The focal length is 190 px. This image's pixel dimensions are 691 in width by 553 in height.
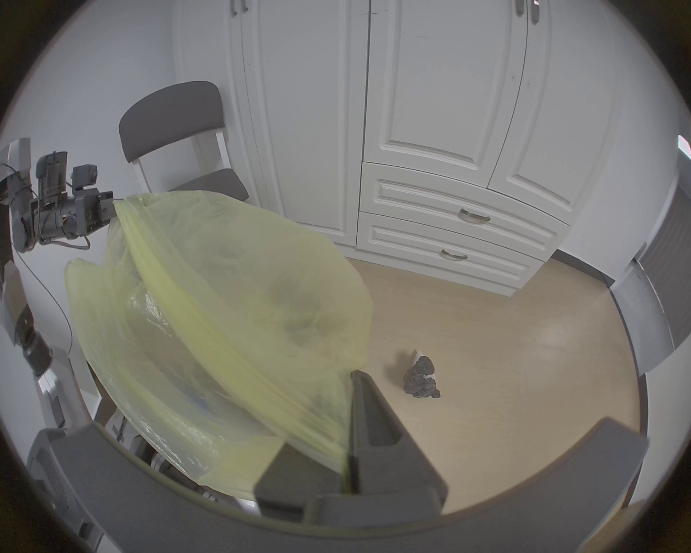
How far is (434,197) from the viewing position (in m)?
0.543

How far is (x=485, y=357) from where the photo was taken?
22.15 inches

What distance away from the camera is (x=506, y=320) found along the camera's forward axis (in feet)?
2.169

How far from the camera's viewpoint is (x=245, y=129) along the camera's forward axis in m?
0.516

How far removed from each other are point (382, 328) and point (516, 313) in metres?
0.674

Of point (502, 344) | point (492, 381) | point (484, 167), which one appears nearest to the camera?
point (484, 167)

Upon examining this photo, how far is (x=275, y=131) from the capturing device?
511 millimetres

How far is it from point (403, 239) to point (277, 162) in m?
0.559

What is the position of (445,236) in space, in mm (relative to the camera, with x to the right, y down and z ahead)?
(371, -148, 631)

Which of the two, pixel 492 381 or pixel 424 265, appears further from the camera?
pixel 424 265

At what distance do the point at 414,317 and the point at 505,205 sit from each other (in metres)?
0.507

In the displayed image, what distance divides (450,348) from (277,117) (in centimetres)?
98.7

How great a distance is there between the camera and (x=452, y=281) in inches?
30.92

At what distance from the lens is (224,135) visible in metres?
0.543

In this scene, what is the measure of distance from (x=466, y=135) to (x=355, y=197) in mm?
402

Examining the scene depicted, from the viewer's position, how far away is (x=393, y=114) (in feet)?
1.308

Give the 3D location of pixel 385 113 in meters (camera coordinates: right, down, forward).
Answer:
(0.110, -0.444, 0.404)

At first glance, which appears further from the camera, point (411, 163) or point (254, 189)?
point (254, 189)

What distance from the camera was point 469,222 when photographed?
22.00 inches

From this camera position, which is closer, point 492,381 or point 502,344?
point 492,381

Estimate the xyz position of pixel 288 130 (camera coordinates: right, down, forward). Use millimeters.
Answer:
(-185, -479, 501)

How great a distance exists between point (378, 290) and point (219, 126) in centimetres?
88.2

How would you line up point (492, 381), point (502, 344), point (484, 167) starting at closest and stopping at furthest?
point (484, 167), point (492, 381), point (502, 344)
